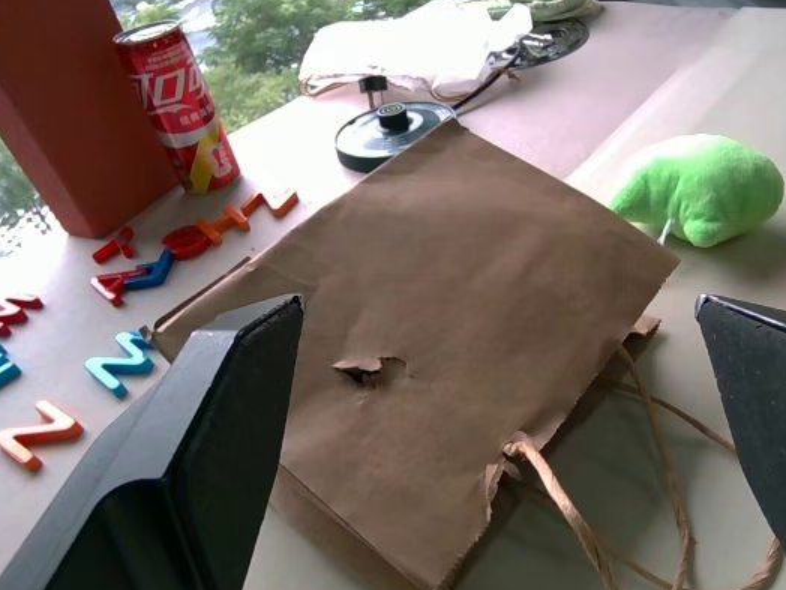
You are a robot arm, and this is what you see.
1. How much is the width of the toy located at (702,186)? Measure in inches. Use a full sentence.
Measured across, the toy located at (702,186) comes to 3.3 inches.
